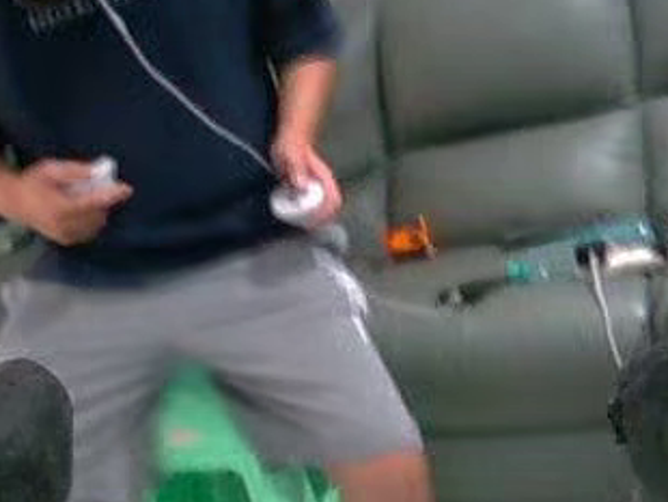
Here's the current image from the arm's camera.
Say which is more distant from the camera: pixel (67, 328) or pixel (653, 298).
Pixel (653, 298) is further.
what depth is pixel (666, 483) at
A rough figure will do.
9 centimetres from the camera.
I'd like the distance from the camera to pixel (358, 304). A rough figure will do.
Estimated at 102 centimetres.
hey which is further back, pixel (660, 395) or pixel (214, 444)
The farther one is pixel (214, 444).
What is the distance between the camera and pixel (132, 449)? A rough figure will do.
It's roughly 103 centimetres from the lens.
